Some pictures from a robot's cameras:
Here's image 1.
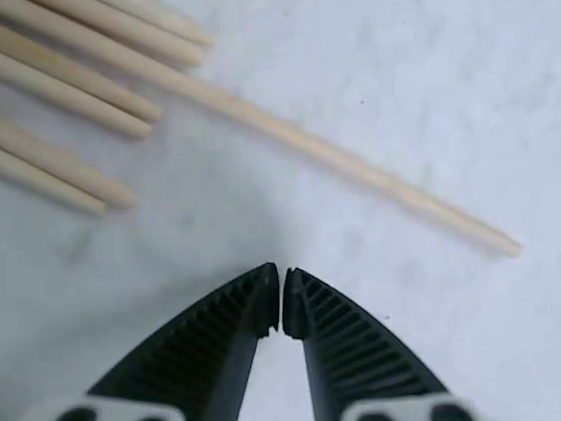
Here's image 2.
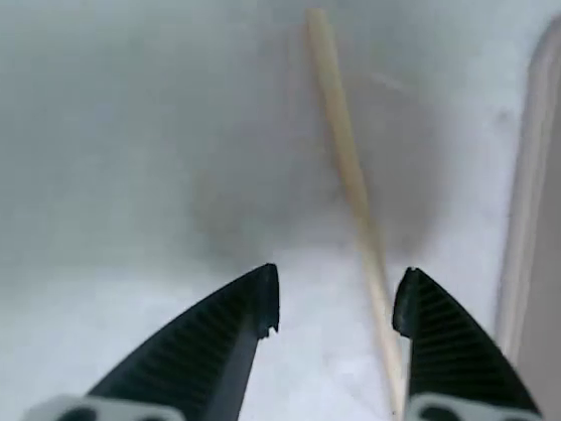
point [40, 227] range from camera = 13.3 cm
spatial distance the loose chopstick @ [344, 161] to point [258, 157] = 2.8 cm
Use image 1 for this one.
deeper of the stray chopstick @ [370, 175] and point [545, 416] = point [545, 416]
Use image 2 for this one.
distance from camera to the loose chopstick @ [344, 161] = 14.4 cm
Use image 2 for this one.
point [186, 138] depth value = 13.4 cm
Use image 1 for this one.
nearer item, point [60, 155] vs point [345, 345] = point [345, 345]
